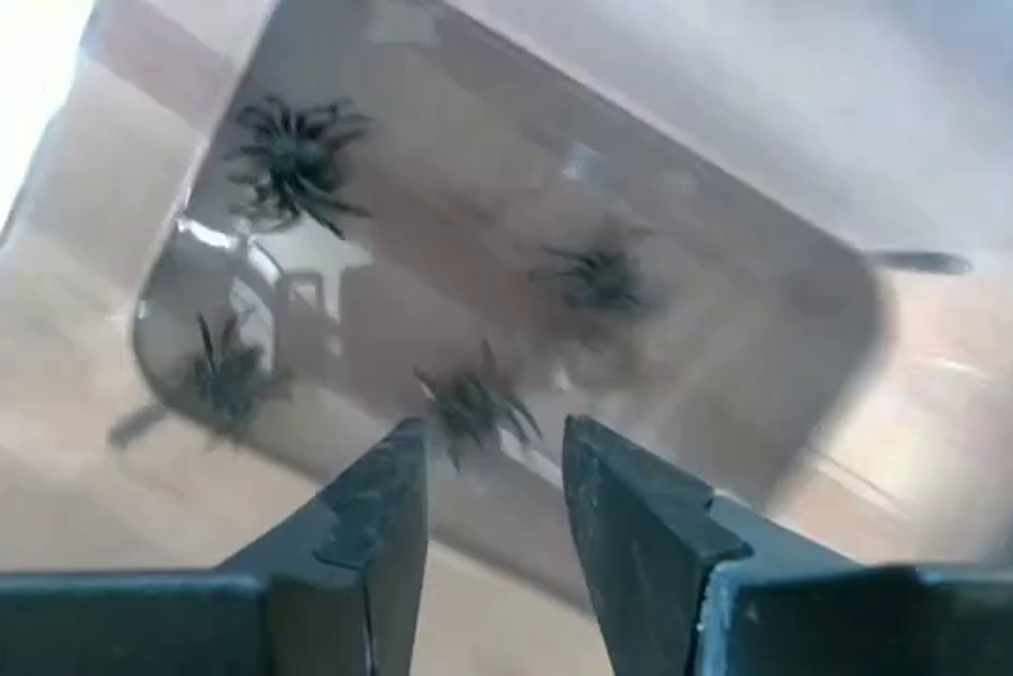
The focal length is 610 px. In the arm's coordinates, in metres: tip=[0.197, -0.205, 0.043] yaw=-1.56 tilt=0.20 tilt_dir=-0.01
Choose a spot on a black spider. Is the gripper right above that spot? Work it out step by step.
Black spider: at (299, 138)
Where the gripper would land: (485, 376)
Offset right in the image ≈ -0.046 m
Offset up in the image ≈ 0.060 m
Image right, in the arm's axes = (cos(yaw), sin(yaw)) = (cos(-1.56), sin(-1.56)) = (0.011, -1.000)
Image up, in the arm's axes = (-sin(yaw), cos(yaw)) = (1.000, 0.011)
Move = offset right × image right + offset up × image up = -0.046 × (0.011, -1.000) + 0.060 × (1.000, 0.011) = (0.059, 0.047) m
New position = tip + move = (0.197, -0.205) + (0.059, 0.047) = (0.256, -0.158) m
Length of the move = √(0.059² + 0.047²) = 0.075 m
Lined up (within 0.02 m)? 0.075 ≥ 0.02, so no
